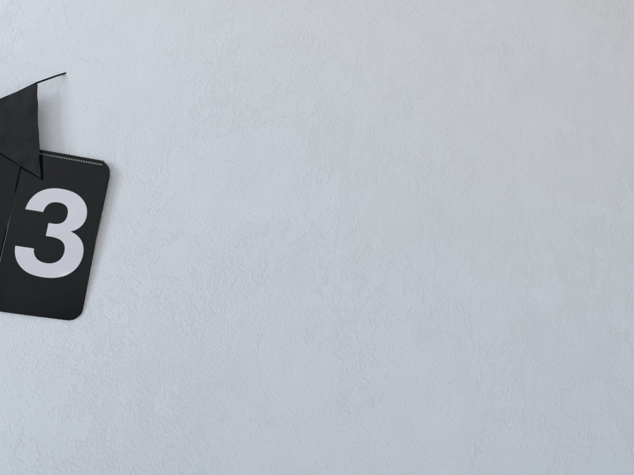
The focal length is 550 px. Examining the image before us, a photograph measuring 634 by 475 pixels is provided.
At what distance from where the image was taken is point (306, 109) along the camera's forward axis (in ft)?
3.80

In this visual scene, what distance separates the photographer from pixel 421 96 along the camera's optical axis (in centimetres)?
122

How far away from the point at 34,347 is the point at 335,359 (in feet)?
1.81

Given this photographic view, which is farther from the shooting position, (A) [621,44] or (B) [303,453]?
(A) [621,44]

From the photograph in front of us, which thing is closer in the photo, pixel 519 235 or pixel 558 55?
pixel 519 235

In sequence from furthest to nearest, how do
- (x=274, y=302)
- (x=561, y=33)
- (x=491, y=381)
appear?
(x=561, y=33) > (x=491, y=381) > (x=274, y=302)

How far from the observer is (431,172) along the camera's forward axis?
120 cm

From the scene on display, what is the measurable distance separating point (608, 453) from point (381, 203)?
73 cm

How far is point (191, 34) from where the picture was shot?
113 centimetres

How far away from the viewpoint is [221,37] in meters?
1.14

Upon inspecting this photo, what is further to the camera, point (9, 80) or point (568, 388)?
point (568, 388)

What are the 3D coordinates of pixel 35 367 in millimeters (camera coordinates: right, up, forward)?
(-498, -221, 971)

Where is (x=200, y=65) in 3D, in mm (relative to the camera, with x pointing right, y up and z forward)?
(-239, 361, 1124)

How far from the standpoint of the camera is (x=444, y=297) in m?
1.16

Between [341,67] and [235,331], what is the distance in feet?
1.99

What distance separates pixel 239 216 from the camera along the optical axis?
1092 mm

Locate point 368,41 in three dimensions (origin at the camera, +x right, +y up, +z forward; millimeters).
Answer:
(115, 444, 1217)

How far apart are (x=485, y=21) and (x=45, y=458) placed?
129 centimetres

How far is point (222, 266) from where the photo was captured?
107 centimetres

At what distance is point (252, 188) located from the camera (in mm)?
1107

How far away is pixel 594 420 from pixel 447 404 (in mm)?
344

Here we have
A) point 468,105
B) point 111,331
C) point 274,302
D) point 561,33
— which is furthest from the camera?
point 561,33

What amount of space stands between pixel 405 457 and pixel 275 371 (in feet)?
1.03
